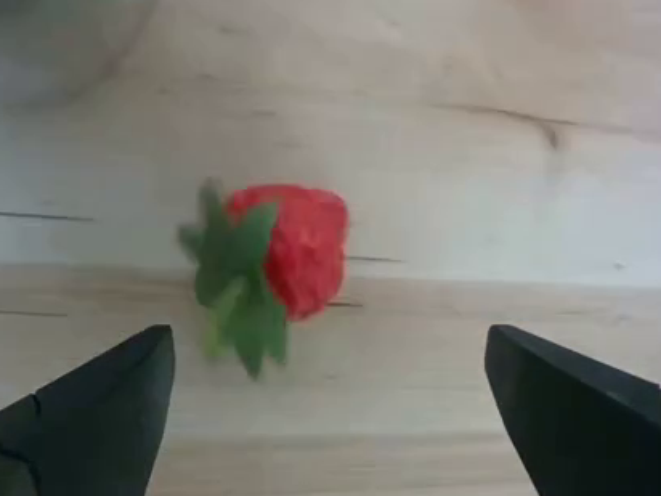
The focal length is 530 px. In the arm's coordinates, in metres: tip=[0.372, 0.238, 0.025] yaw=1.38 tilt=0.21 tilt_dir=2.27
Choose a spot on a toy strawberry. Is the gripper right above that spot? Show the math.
Toy strawberry: at (263, 249)
Spot straight below the gripper: (324, 313)
Offset right in the image ≈ -0.016 m
Offset up in the image ≈ 0.017 m
Image right, in the arm's axes = (cos(yaw), sin(yaw)) = (cos(1.38), sin(1.38)) = (0.190, 0.982)
Image up, in the arm's axes = (-sin(yaw), cos(yaw)) = (-0.982, 0.190)
Move = offset right × image right + offset up × image up = -0.016 × (0.190, 0.982) + 0.017 × (-0.982, 0.190) = (-0.020, -0.012) m
Goal = tip + move = (0.372, 0.238) + (-0.020, -0.012) = (0.352, 0.226) m
Length of the move = √((-0.020)² + (-0.012)²) = 0.023 m
Lined up (within 0.02 m)? 0.023 ≥ 0.02, so no
